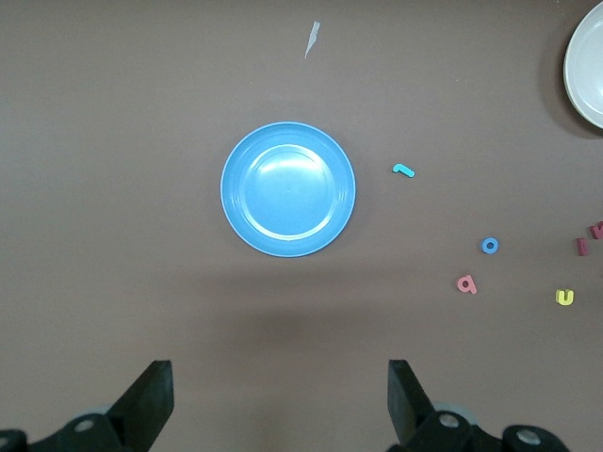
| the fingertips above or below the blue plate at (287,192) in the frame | below |
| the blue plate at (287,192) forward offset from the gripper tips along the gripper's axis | 396 millimetres |
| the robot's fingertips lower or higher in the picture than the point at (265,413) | higher |
